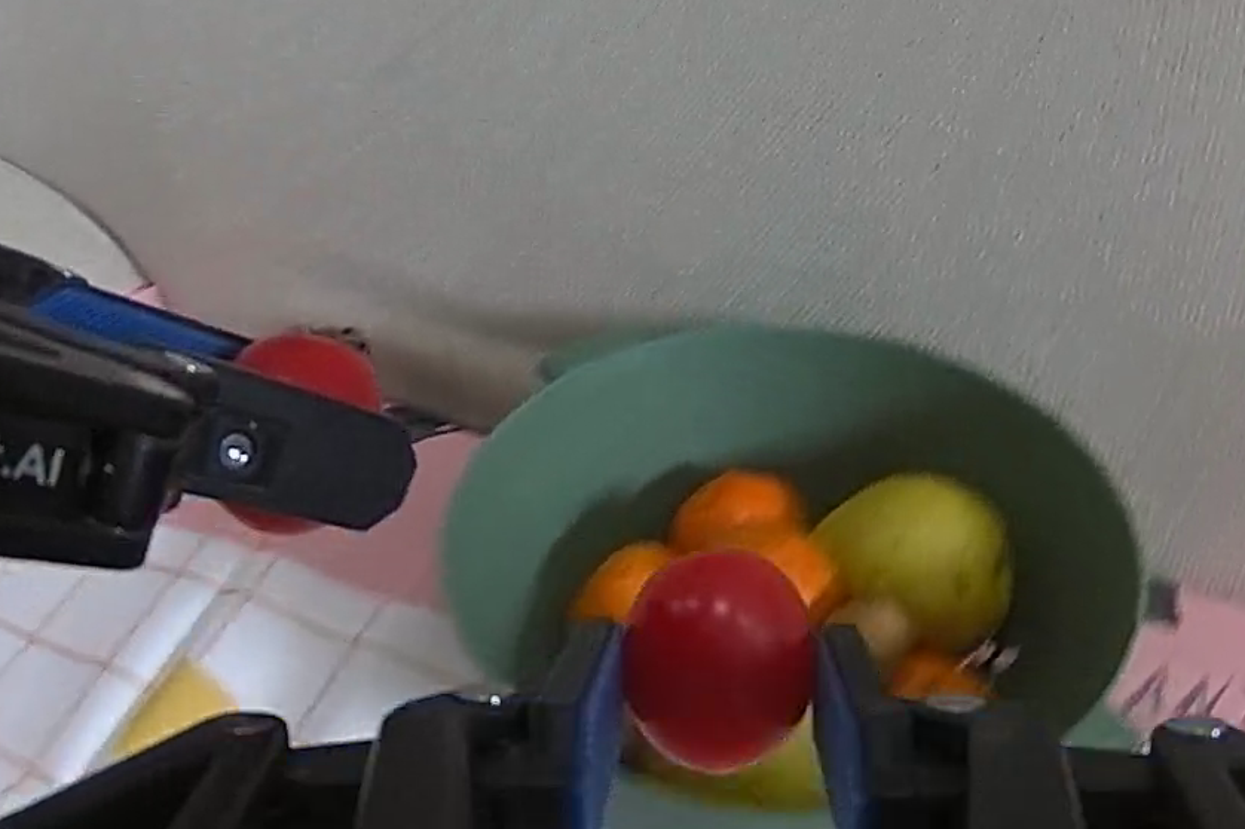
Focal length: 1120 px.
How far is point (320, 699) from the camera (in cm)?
34.2
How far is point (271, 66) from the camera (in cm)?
45.7
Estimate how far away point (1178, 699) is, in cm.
34.2
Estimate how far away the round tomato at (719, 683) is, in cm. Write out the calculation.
Actual size: about 3.0 cm
Opposite edges: (719, 553), (719, 773)
Size in pixels = 773 - 553 = 220 px
Distance = focal length * actual size / size in pixels = 1120 * 3.0 / 220 = 15.3 cm
